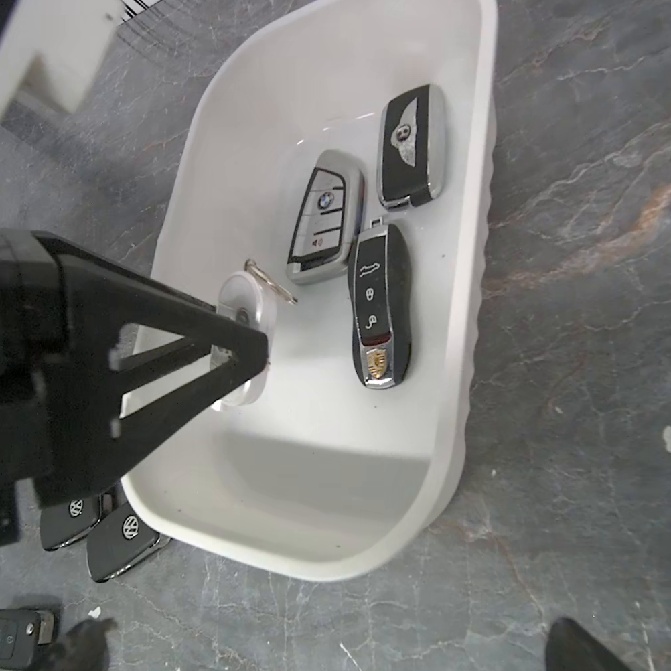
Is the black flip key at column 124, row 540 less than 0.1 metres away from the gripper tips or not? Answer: nope
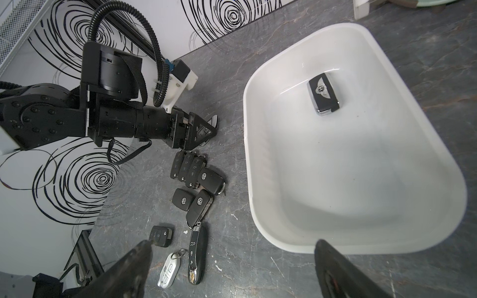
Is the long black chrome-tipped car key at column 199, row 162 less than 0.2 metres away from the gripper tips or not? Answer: nope
